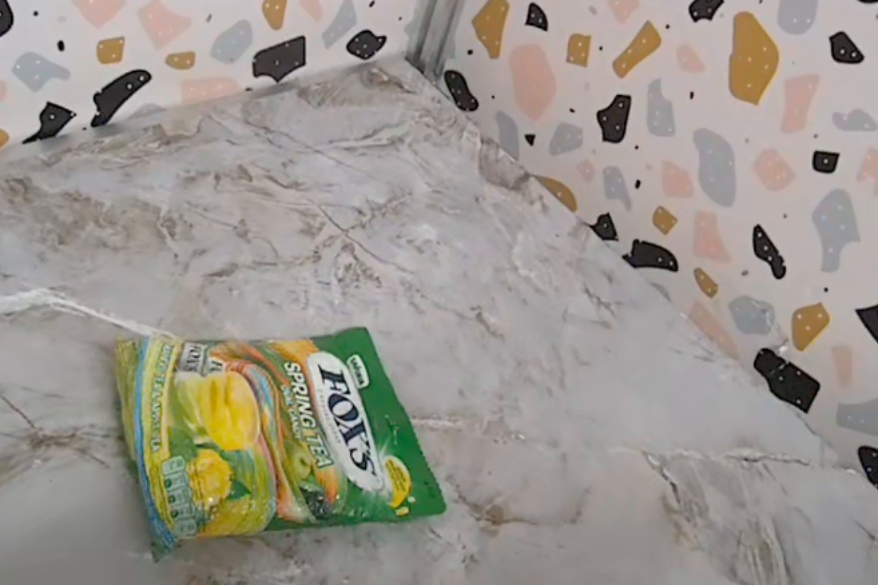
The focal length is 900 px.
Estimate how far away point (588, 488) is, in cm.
56.9
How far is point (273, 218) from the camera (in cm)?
63.8
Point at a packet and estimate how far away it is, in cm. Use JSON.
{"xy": [271, 437], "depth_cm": 48.3}
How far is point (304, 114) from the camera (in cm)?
72.9
